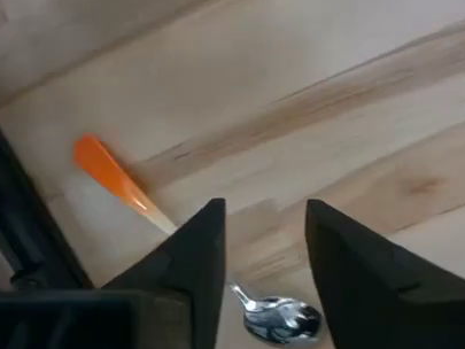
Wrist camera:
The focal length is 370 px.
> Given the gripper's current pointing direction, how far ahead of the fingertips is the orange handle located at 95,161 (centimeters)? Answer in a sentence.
Along the gripper's pointing direction, the orange handle located at 95,161 lies ahead of the fingertips by 7.5 cm.
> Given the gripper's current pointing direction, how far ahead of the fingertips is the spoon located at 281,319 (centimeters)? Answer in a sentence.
Along the gripper's pointing direction, the spoon located at 281,319 lies ahead of the fingertips by 6.2 cm.
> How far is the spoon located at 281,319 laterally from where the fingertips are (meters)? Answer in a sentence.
The sideways correction needed to align the end effector with the spoon located at 281,319 is 0.016 m to the right.
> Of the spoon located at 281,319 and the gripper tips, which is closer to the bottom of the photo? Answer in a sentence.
The spoon located at 281,319 is closer to the bottom edge than the gripper tips.
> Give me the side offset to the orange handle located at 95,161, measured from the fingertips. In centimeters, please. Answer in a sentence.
The left/right displacement of the orange handle located at 95,161 relative to the tool tip is 7.9 cm to the left.
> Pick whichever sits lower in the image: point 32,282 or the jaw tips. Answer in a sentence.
Point 32,282 is lower in the image.
